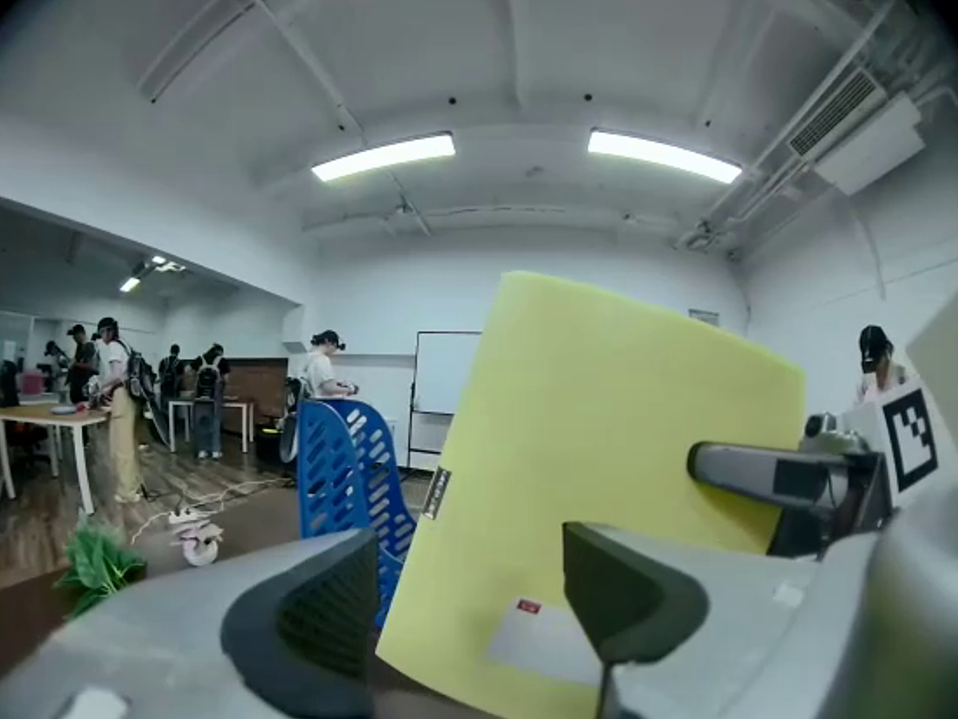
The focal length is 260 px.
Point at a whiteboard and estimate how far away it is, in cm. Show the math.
Position in the image: (445, 355)
Endpoints: (443, 412), (449, 332)
Span in the image = √((449 − 443)² + (412 − 332)²) = 80 px
True span ≈ 85.4 cm
Depth = focal length × true span / span in the image = 260 × 85.4 / 80 = 277.6 cm
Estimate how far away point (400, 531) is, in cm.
35.8
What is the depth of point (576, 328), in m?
0.152
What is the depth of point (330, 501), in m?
0.293
